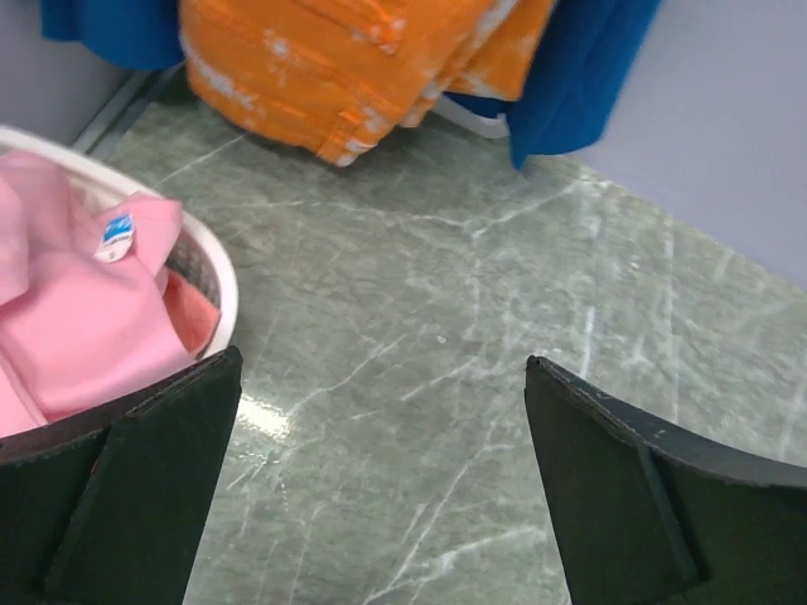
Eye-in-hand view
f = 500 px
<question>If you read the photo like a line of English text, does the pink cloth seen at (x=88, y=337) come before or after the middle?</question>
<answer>before</answer>
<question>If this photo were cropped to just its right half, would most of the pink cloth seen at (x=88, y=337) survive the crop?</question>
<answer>no</answer>
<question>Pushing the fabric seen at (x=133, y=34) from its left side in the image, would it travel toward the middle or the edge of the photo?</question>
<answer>the middle</answer>
